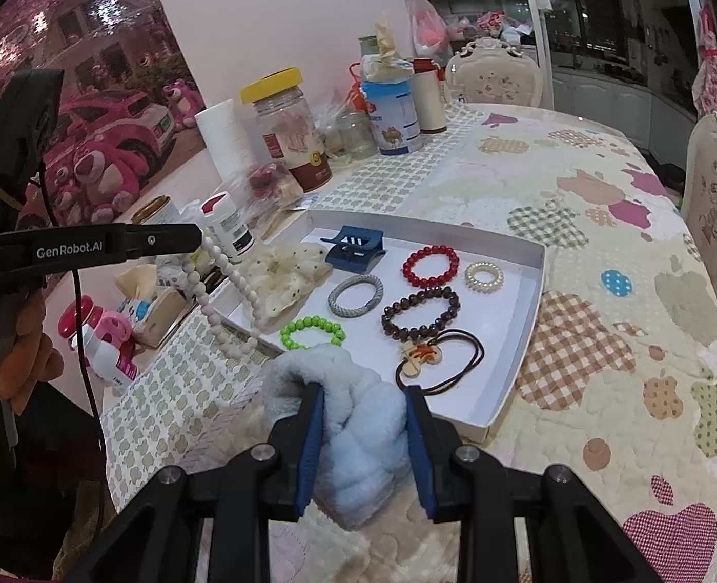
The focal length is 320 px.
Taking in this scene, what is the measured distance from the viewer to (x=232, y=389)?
0.979 ft

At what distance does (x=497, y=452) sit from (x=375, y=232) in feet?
0.90

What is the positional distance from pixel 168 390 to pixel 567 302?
0.46m

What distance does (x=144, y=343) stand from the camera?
0.40 meters

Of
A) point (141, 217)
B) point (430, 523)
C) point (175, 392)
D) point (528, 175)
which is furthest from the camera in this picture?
point (528, 175)

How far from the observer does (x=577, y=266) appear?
29.1 centimetres

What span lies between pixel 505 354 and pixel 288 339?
21.3 centimetres

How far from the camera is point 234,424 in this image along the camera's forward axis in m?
0.27

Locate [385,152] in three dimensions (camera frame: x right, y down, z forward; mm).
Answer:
(58, -307, 644)

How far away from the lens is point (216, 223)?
431mm

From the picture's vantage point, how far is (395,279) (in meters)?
0.35

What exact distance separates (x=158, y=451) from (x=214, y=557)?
1.034 ft

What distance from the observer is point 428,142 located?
649 mm

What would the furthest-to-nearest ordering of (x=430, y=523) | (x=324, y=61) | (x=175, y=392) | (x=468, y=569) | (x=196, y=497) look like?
(x=324, y=61) > (x=175, y=392) > (x=430, y=523) > (x=196, y=497) > (x=468, y=569)

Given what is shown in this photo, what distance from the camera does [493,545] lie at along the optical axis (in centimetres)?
4.1

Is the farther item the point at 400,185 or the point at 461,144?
the point at 461,144

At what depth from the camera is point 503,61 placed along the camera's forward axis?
1082 millimetres

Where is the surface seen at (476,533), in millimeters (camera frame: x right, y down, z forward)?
(23, 47, 44)

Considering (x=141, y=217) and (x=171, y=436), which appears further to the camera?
(x=141, y=217)

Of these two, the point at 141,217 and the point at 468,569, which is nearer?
the point at 468,569

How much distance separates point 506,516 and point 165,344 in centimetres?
46.6

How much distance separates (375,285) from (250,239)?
0.826ft

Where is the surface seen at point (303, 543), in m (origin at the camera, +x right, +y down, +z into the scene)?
(-0.042, 0.185, 0.174)
